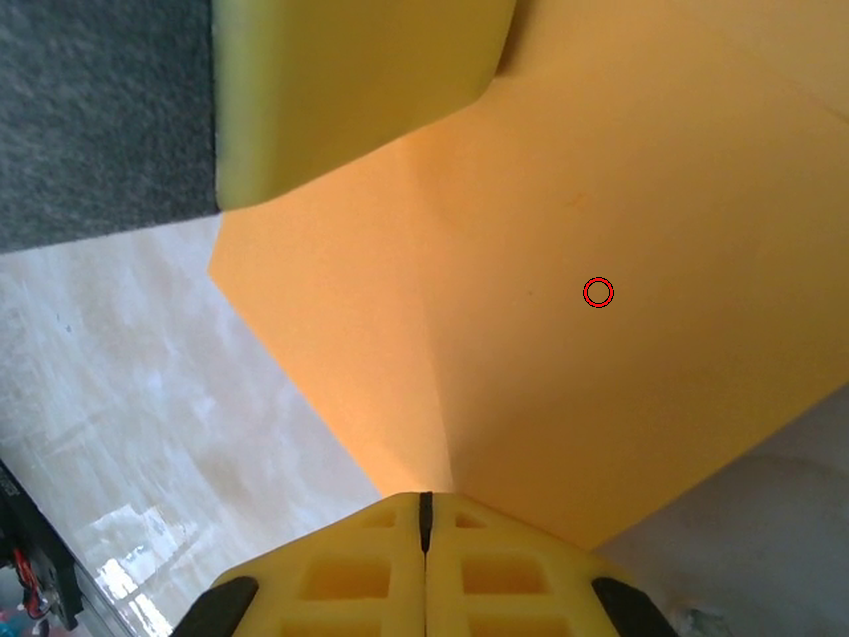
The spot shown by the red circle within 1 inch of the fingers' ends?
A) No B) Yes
A
